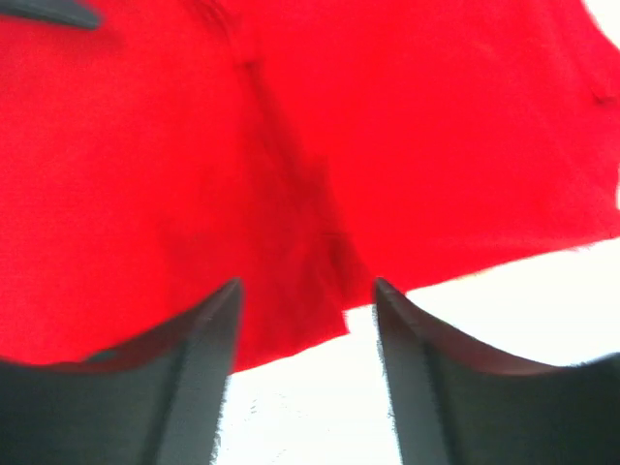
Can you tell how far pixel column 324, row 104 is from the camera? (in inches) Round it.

8in

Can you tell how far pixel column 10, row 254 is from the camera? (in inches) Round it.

8in

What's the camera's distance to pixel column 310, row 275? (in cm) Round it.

21cm

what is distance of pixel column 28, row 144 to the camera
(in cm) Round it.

19cm

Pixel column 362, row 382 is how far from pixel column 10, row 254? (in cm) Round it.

21cm

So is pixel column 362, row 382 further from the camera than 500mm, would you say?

no

